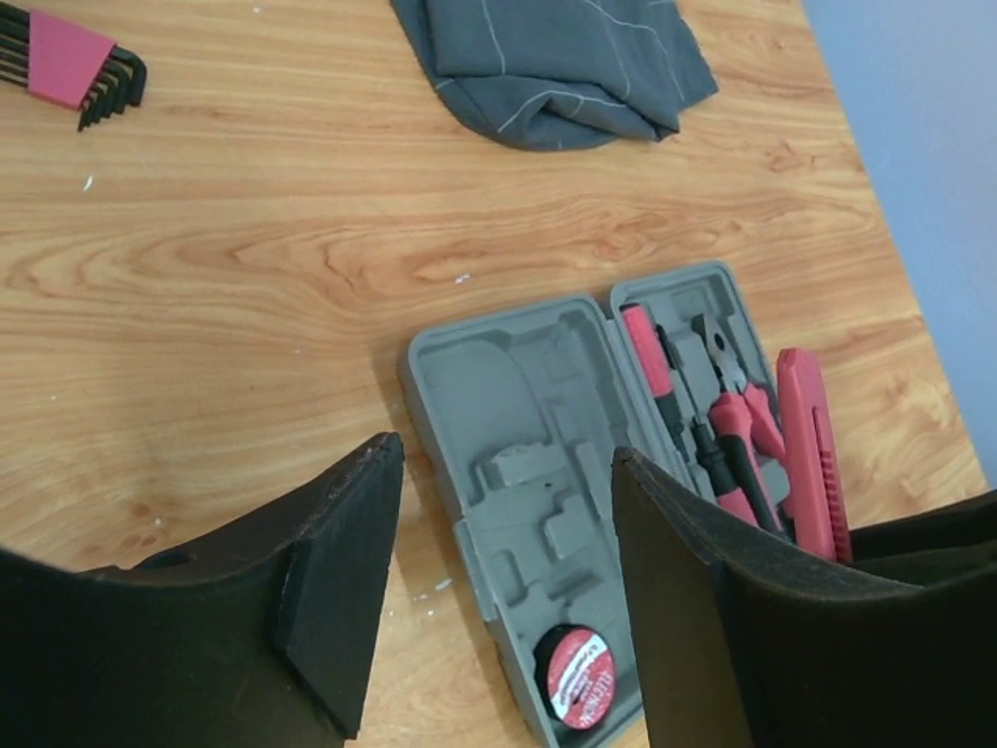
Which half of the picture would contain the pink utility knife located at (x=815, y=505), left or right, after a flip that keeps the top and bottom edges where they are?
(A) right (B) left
B
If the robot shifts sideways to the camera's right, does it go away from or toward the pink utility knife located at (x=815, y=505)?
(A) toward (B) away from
A
